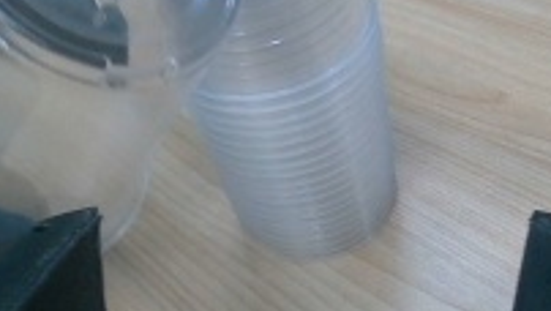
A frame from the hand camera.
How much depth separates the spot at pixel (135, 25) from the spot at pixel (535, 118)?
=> From the camera, the spot at pixel (535, 118) is more distant than the spot at pixel (135, 25) by 16.8 centimetres.
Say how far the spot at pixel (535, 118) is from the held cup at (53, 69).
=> The distance separating the spot at pixel (535, 118) and the held cup at (53, 69) is roughly 22.8 centimetres.
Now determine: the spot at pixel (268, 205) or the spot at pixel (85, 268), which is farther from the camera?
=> From the camera's viewpoint, the farther of the spot at pixel (268, 205) and the spot at pixel (85, 268) is the spot at pixel (268, 205).
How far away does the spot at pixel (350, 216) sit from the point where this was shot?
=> The spot at pixel (350, 216) is at a depth of 22.5 centimetres.
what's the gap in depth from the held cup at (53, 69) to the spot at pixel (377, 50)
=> Subtracting the depth of the held cup at (53, 69) from that of the spot at pixel (377, 50) gives 9.8 centimetres.
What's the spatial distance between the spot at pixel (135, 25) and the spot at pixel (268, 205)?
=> The estimated distance from the spot at pixel (268, 205) to the spot at pixel (135, 25) is 12.7 centimetres.
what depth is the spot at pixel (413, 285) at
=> From the lens, the spot at pixel (413, 285) is about 22.4 centimetres away.
